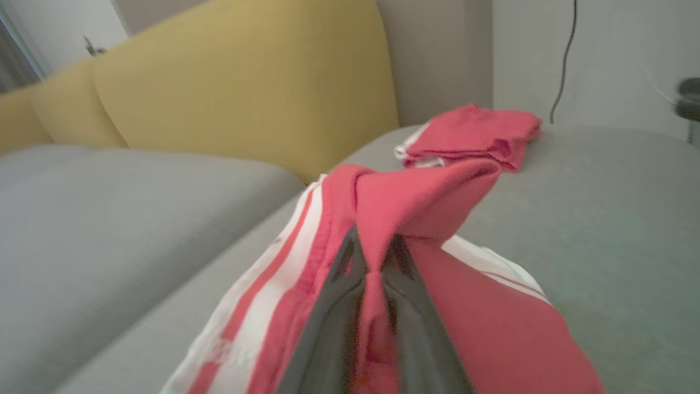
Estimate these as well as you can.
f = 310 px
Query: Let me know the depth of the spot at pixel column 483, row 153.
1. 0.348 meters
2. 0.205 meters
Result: 1.
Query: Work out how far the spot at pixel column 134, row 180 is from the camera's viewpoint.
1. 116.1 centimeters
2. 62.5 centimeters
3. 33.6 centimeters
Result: 2.
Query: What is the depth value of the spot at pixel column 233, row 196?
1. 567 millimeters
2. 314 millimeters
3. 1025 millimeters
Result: 1.
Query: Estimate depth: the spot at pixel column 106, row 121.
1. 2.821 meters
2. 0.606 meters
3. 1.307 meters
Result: 3.
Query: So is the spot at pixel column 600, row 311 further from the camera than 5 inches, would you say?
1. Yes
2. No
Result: 1.
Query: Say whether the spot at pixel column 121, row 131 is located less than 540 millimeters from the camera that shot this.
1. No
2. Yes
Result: 1.
